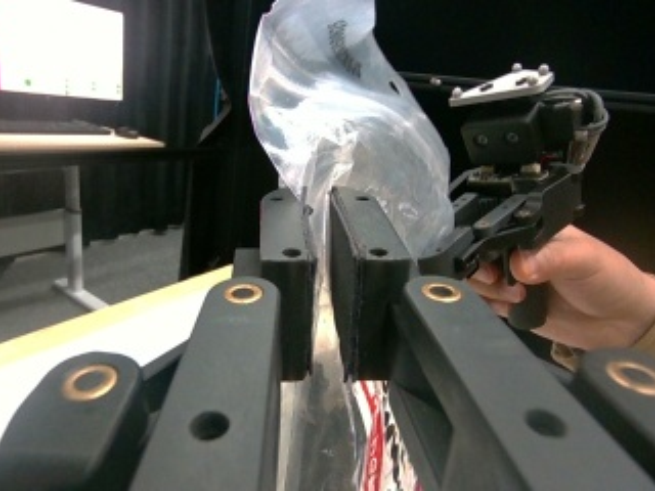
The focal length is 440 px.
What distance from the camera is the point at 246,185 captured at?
1.478 m

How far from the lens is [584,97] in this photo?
26.5 centimetres

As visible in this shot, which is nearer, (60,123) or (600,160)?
(600,160)

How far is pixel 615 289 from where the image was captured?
289mm

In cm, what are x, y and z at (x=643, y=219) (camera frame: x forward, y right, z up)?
(94.1, 62.5, 5.1)

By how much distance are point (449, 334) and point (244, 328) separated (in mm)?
30

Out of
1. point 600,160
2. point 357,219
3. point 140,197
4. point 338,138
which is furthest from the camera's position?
point 140,197

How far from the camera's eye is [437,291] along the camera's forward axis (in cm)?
8.1

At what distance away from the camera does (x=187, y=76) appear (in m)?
2.358

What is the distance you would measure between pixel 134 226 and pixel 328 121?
2656 millimetres

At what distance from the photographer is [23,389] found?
39.2cm

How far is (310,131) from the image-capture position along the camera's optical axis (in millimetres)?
137

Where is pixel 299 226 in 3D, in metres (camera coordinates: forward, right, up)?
(0.100, -0.006, 0.004)

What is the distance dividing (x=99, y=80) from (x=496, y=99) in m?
1.788

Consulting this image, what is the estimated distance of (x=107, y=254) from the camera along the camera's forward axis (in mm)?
2315

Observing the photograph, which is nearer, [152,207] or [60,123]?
[60,123]

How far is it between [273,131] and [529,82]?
0.609ft

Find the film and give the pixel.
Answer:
(344, 113)
